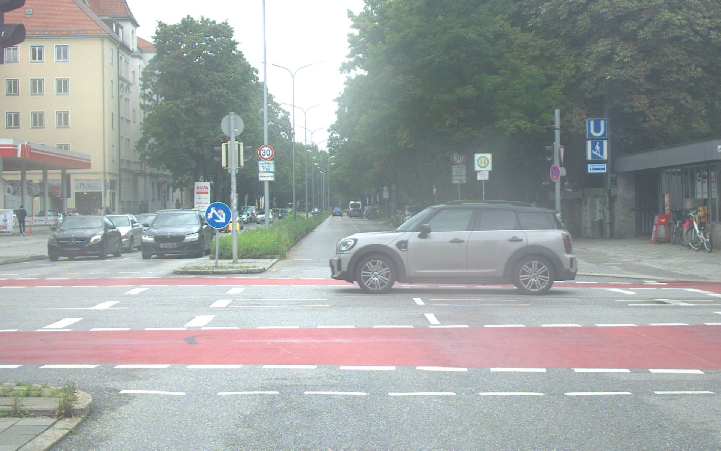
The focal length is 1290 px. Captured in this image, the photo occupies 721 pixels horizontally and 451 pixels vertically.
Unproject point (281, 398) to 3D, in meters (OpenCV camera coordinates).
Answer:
(-0.60, 1.39, 10.10)

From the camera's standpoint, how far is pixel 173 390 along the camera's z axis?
10659mm

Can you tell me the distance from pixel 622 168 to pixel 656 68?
390cm

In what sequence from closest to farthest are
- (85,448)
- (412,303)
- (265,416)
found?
1. (85,448)
2. (265,416)
3. (412,303)

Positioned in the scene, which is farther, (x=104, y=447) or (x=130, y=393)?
(x=130, y=393)

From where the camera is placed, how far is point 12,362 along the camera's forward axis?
1268 centimetres

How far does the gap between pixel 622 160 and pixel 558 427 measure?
3920cm

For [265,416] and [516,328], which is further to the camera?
[516,328]

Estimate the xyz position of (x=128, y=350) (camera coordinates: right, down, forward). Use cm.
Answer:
(-244, 137, 1366)

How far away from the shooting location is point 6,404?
359 inches

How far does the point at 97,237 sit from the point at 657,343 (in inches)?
1110

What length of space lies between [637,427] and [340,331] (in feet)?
22.6

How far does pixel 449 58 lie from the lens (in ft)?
150

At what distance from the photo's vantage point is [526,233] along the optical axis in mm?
21717

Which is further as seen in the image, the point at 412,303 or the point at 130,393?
the point at 412,303

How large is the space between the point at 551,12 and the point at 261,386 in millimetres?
39417

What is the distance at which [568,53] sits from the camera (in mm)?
48308

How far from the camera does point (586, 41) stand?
49647 mm

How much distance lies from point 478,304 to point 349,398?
9.76 metres

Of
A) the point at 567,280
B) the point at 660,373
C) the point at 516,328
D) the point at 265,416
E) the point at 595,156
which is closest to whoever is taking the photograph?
the point at 265,416

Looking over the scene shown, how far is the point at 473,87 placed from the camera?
46170 millimetres

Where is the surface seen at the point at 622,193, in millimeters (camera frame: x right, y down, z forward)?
(9814, -1015, 47819)

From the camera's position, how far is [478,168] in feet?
177
